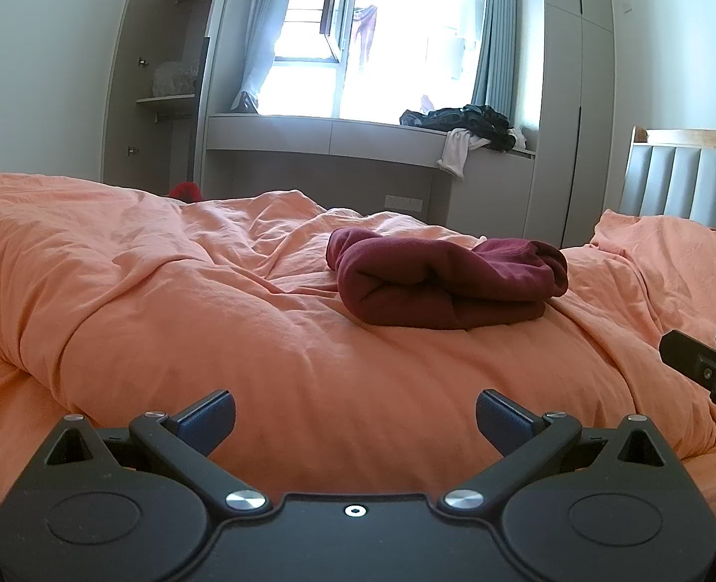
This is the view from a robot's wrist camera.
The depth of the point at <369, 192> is 238.3 cm.
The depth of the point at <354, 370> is 24.1 cm.
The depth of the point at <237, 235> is 62.7 cm.
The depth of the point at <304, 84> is 227.3 cm.
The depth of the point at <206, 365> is 23.0 cm.
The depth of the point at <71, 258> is 28.6 cm.
